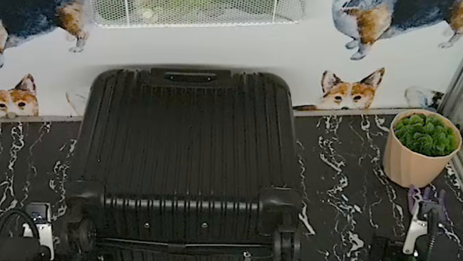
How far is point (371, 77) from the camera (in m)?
1.22
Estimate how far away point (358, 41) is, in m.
1.14
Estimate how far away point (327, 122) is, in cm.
122.9
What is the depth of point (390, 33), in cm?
112.6
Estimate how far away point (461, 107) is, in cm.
123.5
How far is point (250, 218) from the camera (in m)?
0.82
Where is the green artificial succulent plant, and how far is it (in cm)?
(426, 134), 104.7 cm
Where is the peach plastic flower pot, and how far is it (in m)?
(408, 168), 1.039 m
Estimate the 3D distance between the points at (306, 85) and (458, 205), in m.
0.42
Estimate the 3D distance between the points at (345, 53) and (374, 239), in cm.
47.3
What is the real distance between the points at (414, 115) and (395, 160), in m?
0.11
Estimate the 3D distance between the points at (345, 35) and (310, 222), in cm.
42.5
